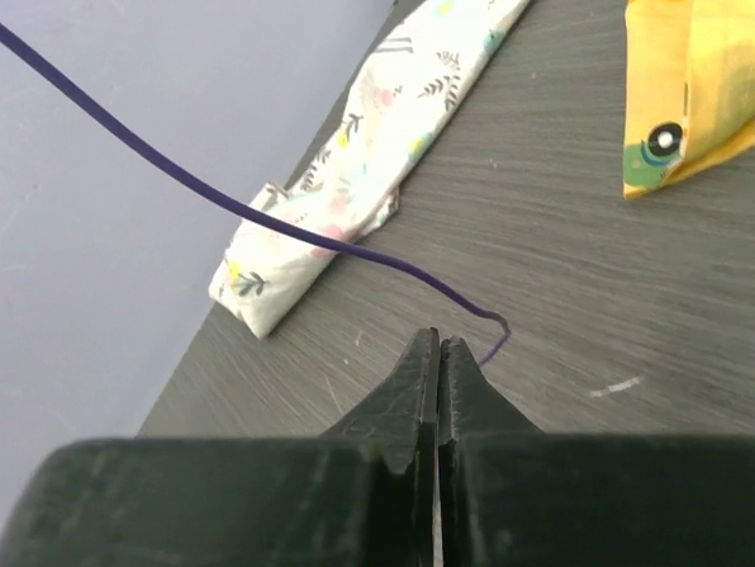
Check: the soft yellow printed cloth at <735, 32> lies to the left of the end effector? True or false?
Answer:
false
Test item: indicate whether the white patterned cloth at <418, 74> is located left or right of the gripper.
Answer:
It's left for the white patterned cloth at <418, 74>.
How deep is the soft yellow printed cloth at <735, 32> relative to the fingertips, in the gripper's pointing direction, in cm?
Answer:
14.6 cm in the pointing direction.
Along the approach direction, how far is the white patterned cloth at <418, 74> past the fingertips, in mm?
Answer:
333 mm from the fingertips.
